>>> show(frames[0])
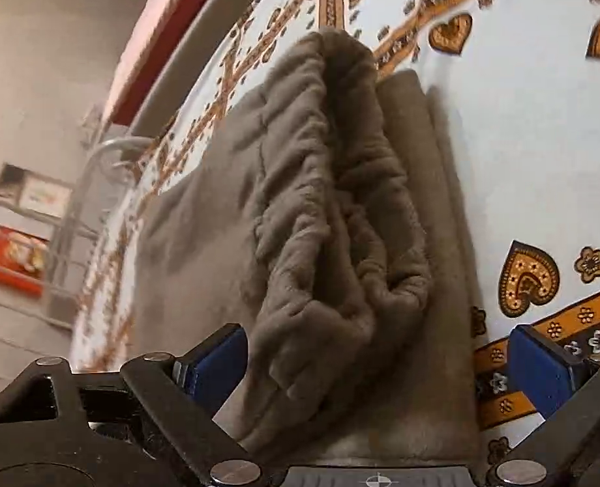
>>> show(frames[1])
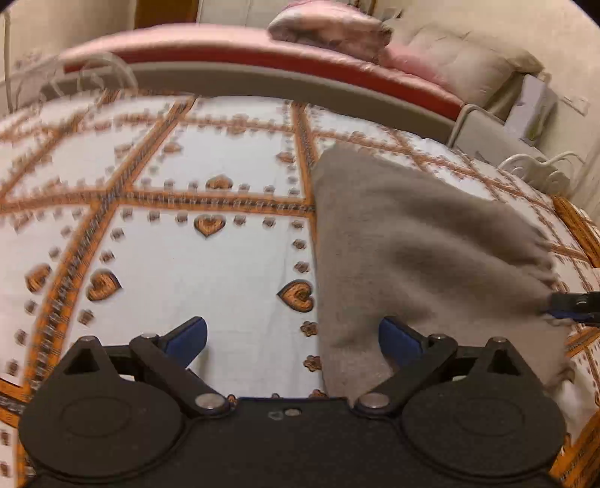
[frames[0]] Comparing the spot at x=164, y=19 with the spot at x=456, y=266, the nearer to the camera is the spot at x=456, y=266.
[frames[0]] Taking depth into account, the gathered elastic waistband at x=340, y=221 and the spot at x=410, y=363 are 52 millimetres apart.
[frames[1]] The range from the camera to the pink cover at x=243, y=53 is 840 millimetres.
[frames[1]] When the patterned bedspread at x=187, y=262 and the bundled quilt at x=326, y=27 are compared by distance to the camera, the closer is the patterned bedspread.
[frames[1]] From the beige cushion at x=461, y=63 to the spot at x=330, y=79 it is 813 millimetres.
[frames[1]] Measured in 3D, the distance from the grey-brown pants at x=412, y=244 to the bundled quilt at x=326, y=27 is 1222 millimetres.
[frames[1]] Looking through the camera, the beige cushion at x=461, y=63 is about 1018 millimetres away.
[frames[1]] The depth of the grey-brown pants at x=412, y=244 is 165 millimetres.
